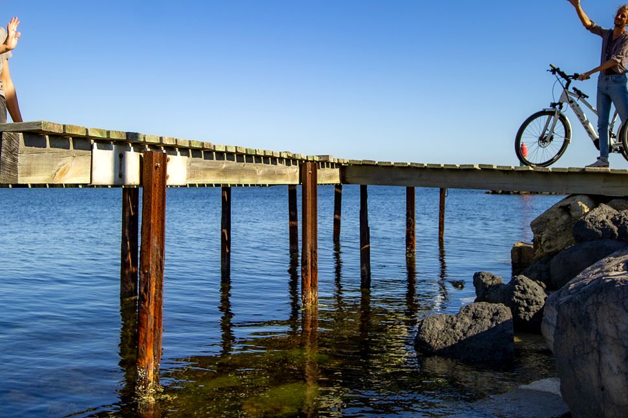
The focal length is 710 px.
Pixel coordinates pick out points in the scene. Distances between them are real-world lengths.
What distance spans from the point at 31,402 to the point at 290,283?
873cm

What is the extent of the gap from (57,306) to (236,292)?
3.71 meters

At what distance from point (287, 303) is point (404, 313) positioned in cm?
232

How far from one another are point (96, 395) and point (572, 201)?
10190 mm

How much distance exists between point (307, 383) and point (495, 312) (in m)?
3.00

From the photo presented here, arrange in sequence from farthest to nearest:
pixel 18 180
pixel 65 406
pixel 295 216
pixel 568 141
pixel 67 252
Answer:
1. pixel 67 252
2. pixel 295 216
3. pixel 568 141
4. pixel 65 406
5. pixel 18 180

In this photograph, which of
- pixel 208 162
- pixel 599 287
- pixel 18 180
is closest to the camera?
pixel 599 287

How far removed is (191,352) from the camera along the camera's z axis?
32.1ft

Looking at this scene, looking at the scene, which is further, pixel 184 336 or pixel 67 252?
pixel 67 252

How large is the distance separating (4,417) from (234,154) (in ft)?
15.6

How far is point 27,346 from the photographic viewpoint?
9.92 m

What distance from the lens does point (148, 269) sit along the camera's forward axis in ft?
24.0

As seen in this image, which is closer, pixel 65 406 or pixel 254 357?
pixel 65 406

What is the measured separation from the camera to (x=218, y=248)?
81.5 feet

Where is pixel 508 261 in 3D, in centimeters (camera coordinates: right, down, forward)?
(594, 159, 2218)

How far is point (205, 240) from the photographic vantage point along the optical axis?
28097 mm

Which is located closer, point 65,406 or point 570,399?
point 570,399

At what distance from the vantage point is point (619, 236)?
11.7 metres

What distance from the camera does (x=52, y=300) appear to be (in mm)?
13822

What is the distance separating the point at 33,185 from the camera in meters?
6.14

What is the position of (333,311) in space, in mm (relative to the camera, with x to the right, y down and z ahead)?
(333, 1843, 13132)

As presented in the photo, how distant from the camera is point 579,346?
4.83 m

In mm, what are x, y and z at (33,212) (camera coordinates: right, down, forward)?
(-20966, 212, 52347)
